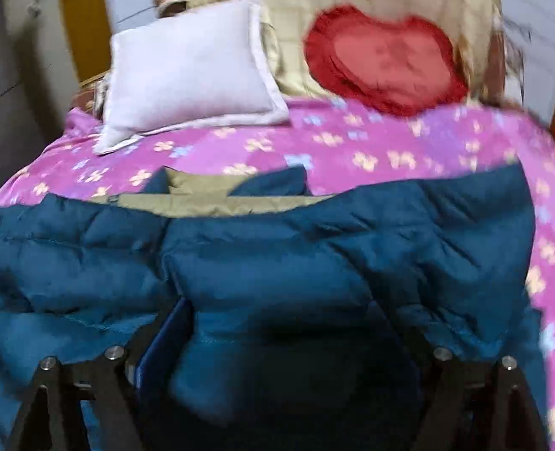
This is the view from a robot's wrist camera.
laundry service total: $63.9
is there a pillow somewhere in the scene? yes, there's a pale one toward the back on the left.
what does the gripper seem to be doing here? it seems to be handling or folding a dark blue piece of fabric on a bed.
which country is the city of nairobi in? nairobi is in kenya.
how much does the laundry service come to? $63.9
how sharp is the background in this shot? a bit soft and blurry
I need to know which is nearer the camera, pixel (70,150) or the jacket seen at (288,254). The jacket seen at (288,254), it seems.
